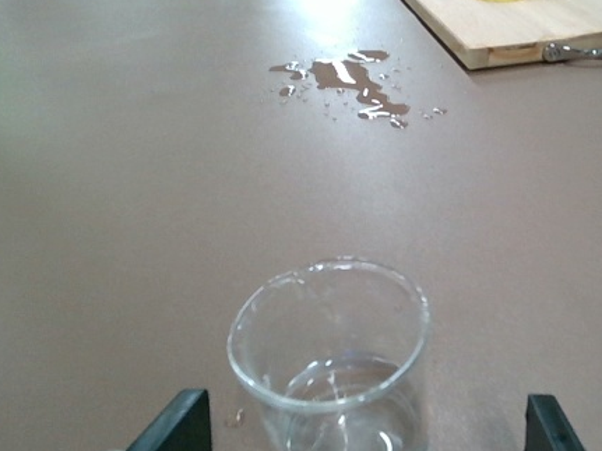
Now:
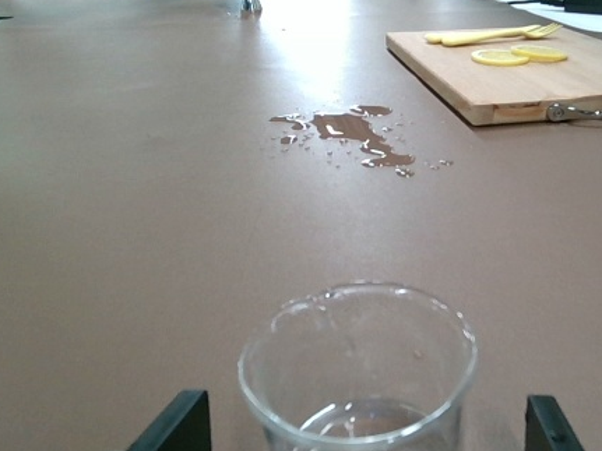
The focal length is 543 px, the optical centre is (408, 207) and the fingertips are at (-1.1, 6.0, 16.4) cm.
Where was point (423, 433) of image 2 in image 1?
[397, 380]
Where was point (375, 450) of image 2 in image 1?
[352, 405]
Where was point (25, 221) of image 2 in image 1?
[41, 186]
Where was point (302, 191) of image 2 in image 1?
[300, 147]
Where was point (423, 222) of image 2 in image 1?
[415, 176]
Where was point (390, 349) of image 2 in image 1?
[364, 312]
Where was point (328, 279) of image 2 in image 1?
[324, 236]
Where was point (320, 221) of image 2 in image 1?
[316, 177]
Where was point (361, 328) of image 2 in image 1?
[337, 296]
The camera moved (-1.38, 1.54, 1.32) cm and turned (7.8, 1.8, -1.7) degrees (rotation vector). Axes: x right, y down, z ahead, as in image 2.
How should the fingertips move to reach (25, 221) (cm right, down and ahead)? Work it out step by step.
Match in image 1: (41, 186)
Lens distortion: small
Corrected for the turn = (41, 186) rotated by (-7.8, -1.8, 1.7) degrees = (14, 249)
Disparity in y = 249 - 221 = 28 px
Pixels from centre = 249 - 207 = 42 px
Depth = (focal length * move down - pixels from centre * move ahead) / disparity = (543 * 1.54 - 42 * 1.32) / 28 = (836.22 - 55.44) / 28 = 780.78 / 28 = 27.9 cm
Right of the camera ~ -19.9 cm
Down from the camera ~ 0.7 cm
From the fingertips = (right, down, depth) - fingertips = (-19.9, 0.7, 27.9) - (-1.1, 6.0, 16.4) = (-18.8, -5.3, 11.5) cm
Between the fingers? no
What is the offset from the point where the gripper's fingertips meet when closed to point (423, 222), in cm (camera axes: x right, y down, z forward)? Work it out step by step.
Match in image 1: (415, 176)
Lens distortion: small
Corrected for the turn = (415, 176) rotated by (-7.8, -1.8, 1.7) degrees = (398, 250)
Disparity in y = 250 - 222 = 28 px
Pixels from centre = 250 - 207 = 43 px
Depth = (focal length * move down - pixels from centre * move ahead) / disparity = (543 * 1.54 - 43 * 1.32) / 28 = (836.22 - 56.76) / 28 = 779.46 / 28 = 27.8 cm
Right of the camera = (x - centre x) * depth / focal length = (423 - 408) * 27.8 / 543 = 0.8 cm
Down from the camera = (y - centre y) * depth / focal length = (222 - 207) * 27.8 / 543 = 0.8 cm
From the fingertips = (right, down, depth) - fingertips = (0.8, 0.8, 27.8) - (-1.1, 6.0, 16.4) = (1.9, -5.2, 11.4) cm
Between the fingers? no
